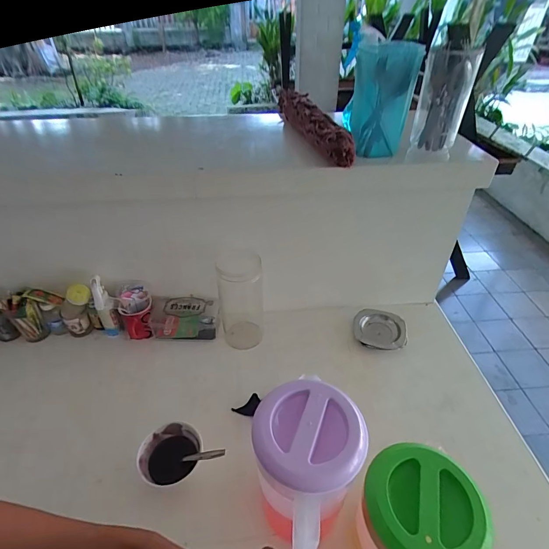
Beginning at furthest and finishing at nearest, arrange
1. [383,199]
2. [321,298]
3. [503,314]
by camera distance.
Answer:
[503,314] > [321,298] > [383,199]

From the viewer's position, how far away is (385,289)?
2.944ft

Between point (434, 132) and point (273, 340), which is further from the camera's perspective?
point (273, 340)

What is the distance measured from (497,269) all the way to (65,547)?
2.825m

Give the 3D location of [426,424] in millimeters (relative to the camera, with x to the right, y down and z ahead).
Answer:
(279, 274, 638)

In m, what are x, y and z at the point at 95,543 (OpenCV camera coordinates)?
(-0.176, 0.263, 0.341)

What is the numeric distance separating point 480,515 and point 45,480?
627 millimetres

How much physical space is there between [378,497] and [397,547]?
48 mm

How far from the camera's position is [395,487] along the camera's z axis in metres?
0.416

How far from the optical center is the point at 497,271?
2.476 m

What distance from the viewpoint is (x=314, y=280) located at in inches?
35.77

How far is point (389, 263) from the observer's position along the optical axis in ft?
2.786

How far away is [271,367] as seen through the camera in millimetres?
721

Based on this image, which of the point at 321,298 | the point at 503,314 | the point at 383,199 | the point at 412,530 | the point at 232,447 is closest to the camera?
the point at 412,530

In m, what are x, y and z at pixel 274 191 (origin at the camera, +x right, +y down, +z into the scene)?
(0.000, -0.159, 0.666)

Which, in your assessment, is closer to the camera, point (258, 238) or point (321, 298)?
point (258, 238)

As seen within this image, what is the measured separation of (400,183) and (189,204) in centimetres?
41.2

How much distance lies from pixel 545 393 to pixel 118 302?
6.082 feet

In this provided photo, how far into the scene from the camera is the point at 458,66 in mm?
587

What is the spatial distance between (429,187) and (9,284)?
90.6 cm

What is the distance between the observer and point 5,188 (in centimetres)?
60.1

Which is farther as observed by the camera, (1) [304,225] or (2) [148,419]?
(1) [304,225]

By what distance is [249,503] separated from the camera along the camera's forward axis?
22.04 inches
